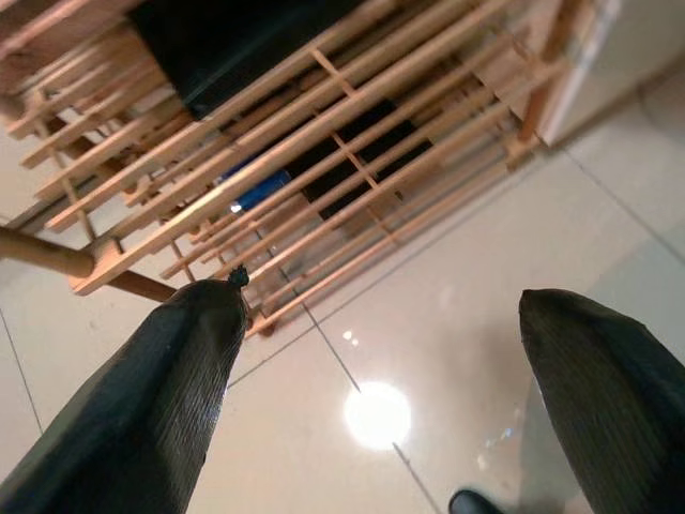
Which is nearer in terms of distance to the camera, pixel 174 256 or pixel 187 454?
pixel 187 454

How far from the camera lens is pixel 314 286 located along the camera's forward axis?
77.7cm

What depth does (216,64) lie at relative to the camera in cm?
35.4

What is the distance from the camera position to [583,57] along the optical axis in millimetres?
529

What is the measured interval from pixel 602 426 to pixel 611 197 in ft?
2.568

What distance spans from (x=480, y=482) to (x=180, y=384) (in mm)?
707

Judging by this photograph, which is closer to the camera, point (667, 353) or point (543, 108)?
point (667, 353)

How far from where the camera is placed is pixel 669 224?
707 millimetres

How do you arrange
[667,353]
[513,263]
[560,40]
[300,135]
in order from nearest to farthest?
1. [667,353]
2. [300,135]
3. [560,40]
4. [513,263]

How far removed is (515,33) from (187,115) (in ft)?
1.302

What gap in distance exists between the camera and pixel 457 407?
2.251 ft

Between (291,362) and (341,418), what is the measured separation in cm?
12.7

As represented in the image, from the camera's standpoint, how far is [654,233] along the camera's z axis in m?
0.704

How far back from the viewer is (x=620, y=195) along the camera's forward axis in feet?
2.386

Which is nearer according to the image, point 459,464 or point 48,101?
point 48,101

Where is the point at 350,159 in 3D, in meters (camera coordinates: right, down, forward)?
(0.004, -0.131, 0.570)

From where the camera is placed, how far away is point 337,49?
0.398m

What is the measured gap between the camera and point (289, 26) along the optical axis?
14.00 inches

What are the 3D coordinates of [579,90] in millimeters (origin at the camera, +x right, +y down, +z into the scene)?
(324, -236, 603)

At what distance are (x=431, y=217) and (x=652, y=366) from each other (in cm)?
71.6

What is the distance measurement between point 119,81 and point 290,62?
192 mm

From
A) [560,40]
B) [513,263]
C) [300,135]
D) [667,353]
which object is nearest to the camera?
[667,353]

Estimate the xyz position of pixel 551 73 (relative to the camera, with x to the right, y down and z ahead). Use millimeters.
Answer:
(266, -242, 561)
